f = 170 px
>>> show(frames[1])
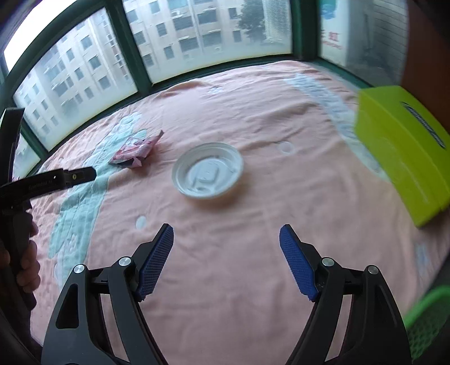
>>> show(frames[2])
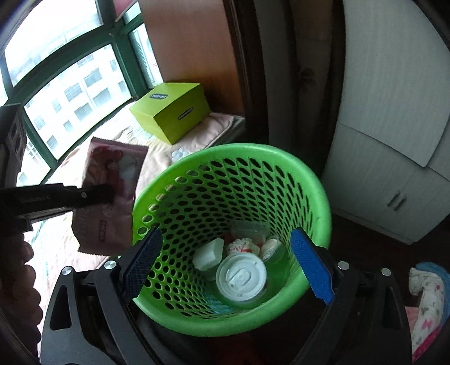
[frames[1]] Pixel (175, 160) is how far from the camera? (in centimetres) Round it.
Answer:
27
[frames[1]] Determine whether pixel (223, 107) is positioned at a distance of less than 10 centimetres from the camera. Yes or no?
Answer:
No.
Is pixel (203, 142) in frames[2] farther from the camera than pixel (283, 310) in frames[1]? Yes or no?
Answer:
Yes.
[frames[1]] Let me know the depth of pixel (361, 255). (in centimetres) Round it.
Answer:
13
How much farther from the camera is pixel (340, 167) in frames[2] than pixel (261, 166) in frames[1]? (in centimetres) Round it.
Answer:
32
